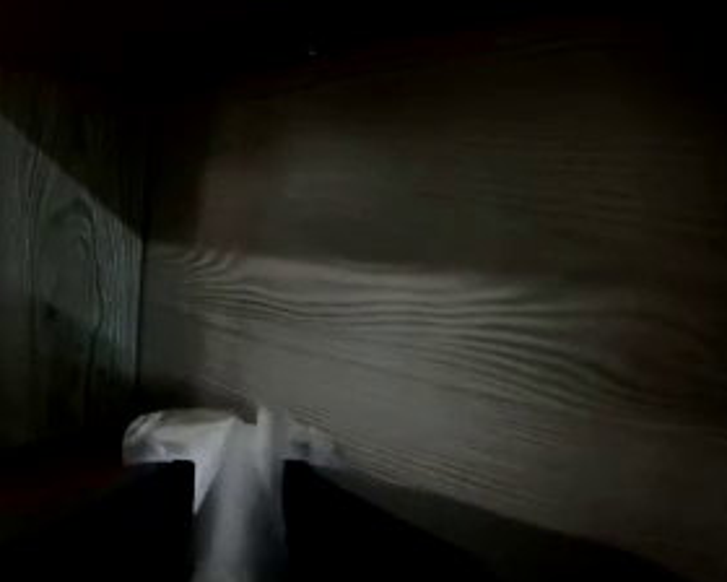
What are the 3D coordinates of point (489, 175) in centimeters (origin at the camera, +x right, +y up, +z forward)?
(4.3, 3.8, 13.1)

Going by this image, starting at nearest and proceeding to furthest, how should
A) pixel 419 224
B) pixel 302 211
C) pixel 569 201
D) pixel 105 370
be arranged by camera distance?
pixel 569 201, pixel 419 224, pixel 302 211, pixel 105 370

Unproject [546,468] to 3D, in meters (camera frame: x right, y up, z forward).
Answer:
(0.062, -0.057, 0.125)

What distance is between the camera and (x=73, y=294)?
17.4 cm

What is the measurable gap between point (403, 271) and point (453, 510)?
0.299ft

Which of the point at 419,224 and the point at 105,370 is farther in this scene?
the point at 105,370

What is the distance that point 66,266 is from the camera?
16.8 centimetres

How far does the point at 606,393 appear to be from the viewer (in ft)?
0.385

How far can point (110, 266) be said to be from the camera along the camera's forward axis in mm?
193

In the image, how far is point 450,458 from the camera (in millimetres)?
139

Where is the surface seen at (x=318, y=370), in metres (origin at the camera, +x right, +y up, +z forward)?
(-0.018, -0.033, 0.162)

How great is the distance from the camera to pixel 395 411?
0.148m

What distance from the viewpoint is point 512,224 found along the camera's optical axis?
12.9cm

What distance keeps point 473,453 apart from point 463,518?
0.030 m

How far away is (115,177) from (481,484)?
0.231 metres

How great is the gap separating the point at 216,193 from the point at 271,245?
0.045 m

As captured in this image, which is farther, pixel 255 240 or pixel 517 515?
pixel 255 240

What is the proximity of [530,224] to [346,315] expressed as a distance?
7.4 cm

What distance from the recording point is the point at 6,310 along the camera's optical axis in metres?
0.140

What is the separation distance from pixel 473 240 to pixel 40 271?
200 millimetres

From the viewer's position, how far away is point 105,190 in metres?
0.183

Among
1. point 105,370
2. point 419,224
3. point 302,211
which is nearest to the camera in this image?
point 419,224

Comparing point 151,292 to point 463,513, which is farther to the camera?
point 151,292
